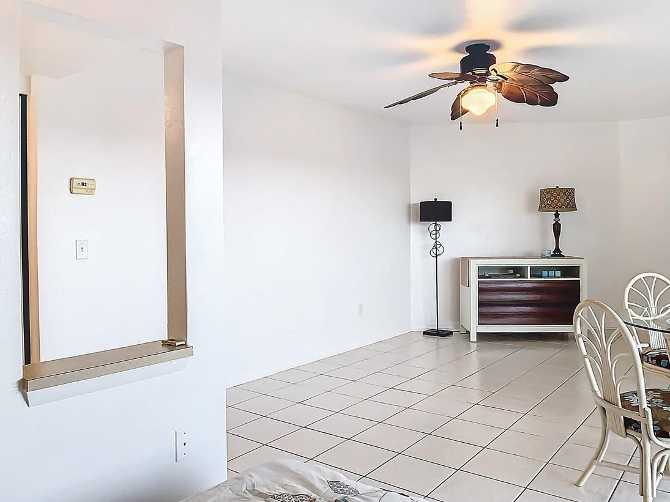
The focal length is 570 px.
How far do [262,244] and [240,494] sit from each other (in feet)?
10.7

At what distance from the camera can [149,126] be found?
3.62 meters

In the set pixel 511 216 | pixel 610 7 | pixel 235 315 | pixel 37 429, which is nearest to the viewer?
pixel 37 429

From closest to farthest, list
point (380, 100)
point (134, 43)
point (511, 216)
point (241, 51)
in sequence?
1. point (134, 43)
2. point (241, 51)
3. point (380, 100)
4. point (511, 216)

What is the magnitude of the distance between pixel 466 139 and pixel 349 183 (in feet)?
5.84

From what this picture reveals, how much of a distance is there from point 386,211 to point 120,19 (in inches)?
179

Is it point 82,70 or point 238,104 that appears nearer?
point 82,70

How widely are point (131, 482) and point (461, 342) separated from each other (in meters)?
4.62

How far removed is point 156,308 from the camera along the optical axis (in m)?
3.64

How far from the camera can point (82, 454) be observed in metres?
1.90

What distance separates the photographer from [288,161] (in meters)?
4.99

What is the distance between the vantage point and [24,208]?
3357 mm

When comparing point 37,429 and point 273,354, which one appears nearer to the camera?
point 37,429

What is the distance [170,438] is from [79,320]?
4.65ft

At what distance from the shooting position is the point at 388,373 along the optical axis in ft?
16.0

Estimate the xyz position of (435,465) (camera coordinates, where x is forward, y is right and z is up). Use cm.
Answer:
(299, 52, -110)

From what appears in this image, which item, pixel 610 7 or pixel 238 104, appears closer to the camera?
pixel 610 7

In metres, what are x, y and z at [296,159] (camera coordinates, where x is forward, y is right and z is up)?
(5.08, -0.35, 0.82)

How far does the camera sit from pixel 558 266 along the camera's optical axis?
6315 millimetres

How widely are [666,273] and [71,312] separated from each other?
5.94 meters

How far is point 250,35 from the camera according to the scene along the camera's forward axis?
350 cm

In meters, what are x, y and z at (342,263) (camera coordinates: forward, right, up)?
(5.66, 0.07, -0.12)

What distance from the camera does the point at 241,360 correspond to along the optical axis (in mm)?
4592
